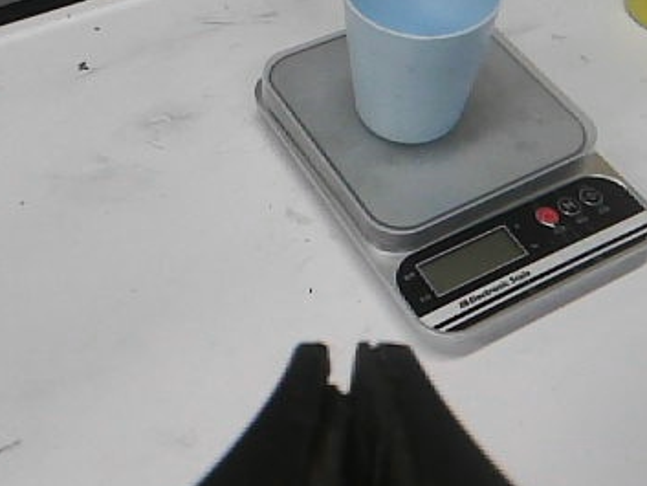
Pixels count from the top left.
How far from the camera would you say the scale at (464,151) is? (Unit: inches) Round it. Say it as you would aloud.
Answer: eighteen inches
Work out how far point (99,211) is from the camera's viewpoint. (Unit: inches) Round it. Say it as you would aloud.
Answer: nineteen inches
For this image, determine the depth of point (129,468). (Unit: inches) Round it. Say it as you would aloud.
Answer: sixteen inches
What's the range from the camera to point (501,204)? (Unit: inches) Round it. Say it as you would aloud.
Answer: eighteen inches
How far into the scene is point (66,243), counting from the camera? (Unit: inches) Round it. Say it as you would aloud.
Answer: nineteen inches
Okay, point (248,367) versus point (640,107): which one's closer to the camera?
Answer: point (248,367)
